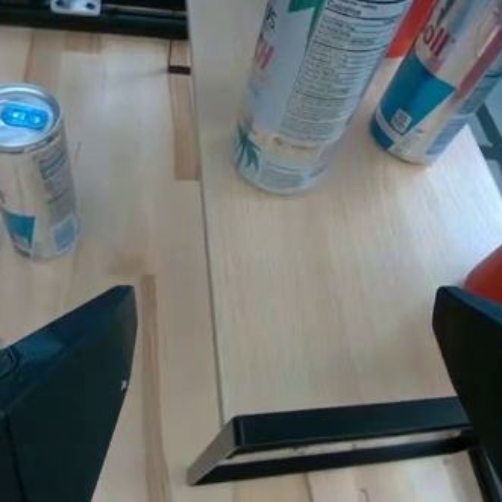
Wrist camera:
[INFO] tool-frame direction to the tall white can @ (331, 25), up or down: up
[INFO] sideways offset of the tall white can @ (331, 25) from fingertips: right 2.0 cm
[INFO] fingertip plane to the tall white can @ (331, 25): 11.3 cm
